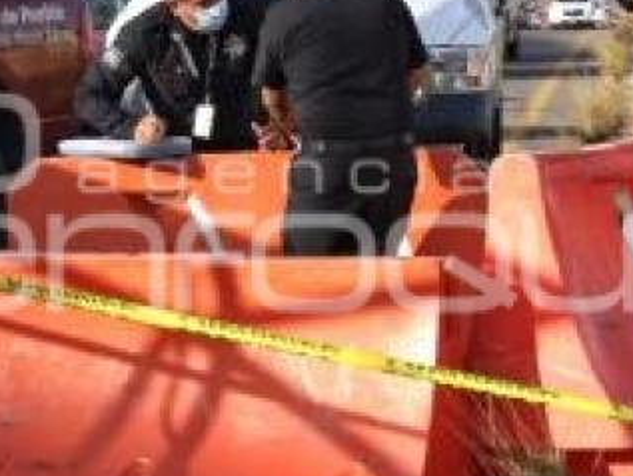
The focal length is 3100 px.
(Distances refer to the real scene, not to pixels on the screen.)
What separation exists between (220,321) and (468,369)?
0.74 meters

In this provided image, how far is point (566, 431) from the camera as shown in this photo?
897cm

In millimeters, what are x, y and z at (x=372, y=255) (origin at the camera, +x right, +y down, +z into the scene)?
(193, 59, 10775)

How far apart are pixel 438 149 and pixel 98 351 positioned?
445cm

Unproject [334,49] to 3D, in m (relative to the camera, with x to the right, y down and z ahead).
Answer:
(0.06, -0.64, 10.59)

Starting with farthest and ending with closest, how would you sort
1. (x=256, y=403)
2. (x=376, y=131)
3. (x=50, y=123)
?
1. (x=50, y=123)
2. (x=376, y=131)
3. (x=256, y=403)

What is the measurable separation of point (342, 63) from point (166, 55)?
212cm

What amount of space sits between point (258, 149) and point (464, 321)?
3.90m

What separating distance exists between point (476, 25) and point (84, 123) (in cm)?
482

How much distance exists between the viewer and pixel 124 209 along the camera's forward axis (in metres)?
12.2

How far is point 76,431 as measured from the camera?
346 inches

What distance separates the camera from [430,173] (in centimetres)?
1249

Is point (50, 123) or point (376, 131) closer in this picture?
point (376, 131)

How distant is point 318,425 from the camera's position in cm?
862

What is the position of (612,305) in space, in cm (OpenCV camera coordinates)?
(87, 20, 924)

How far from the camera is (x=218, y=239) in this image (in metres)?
12.1

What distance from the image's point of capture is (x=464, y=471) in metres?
8.79

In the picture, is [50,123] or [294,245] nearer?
[294,245]

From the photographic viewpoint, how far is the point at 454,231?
11.2 meters

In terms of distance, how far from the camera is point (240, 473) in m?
8.64

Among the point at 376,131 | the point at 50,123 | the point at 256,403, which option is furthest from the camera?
the point at 50,123

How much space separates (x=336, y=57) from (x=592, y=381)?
6.81 feet

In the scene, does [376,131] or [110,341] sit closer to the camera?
[110,341]
